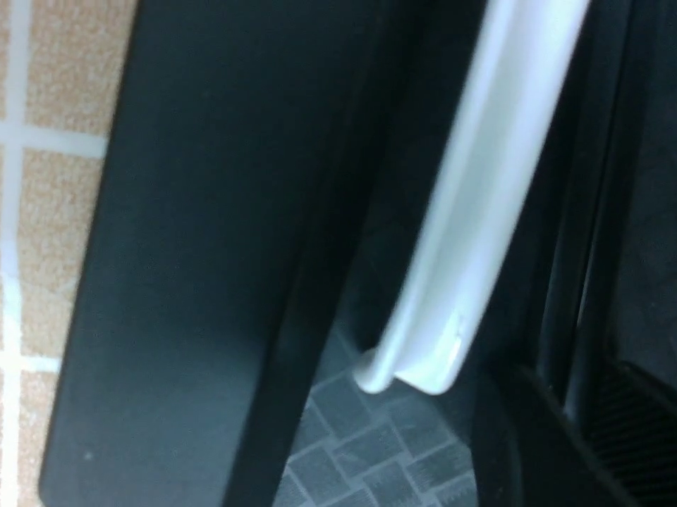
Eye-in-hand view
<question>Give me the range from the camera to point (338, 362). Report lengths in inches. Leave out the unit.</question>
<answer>4.3</answer>
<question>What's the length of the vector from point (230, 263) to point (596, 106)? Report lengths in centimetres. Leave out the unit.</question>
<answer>6.4</answer>
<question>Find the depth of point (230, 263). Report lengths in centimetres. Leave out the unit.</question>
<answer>8.1</answer>
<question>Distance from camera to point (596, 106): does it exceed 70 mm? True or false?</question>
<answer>true</answer>
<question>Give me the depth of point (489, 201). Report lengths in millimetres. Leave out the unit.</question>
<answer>86</answer>
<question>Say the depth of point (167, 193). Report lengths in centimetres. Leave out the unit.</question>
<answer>7.8</answer>
